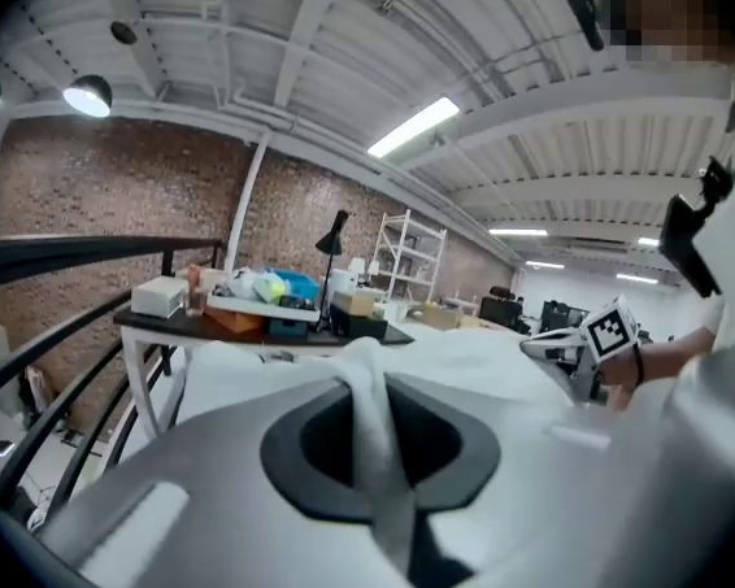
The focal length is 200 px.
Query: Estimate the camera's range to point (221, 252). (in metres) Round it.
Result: 2.2 meters
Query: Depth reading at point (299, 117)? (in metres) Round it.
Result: 1.7 meters
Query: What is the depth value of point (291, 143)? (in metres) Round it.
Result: 2.2 meters
